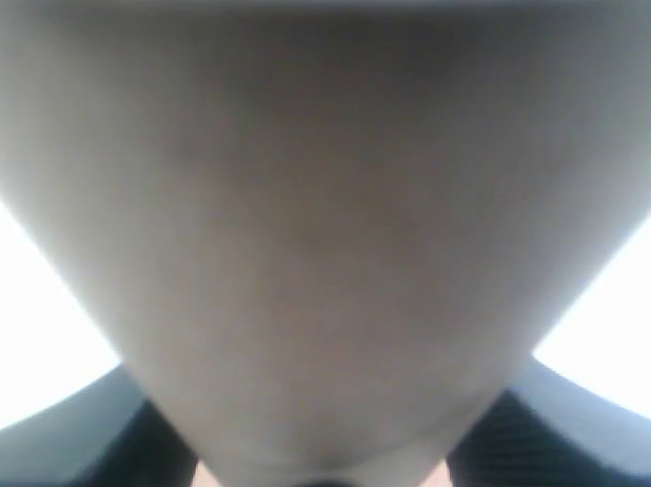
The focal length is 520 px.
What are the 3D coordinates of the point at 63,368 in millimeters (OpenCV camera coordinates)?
(-145, 69, 293)

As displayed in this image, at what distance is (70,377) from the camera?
0.291m

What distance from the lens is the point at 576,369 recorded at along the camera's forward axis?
27.8cm

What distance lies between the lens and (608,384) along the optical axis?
0.896 ft

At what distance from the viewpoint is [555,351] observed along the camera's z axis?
11.20 inches

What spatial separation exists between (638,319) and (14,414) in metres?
0.341

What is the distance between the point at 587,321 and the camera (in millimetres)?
293

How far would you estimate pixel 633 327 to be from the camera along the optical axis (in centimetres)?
28.9

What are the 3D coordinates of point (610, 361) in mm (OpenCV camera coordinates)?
(150, 62, 279)

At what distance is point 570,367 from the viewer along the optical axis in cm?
27.9

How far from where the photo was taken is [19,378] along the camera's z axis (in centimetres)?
29.2

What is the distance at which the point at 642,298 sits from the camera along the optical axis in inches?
11.71

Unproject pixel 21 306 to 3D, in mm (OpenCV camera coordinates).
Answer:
(-183, 38, 316)
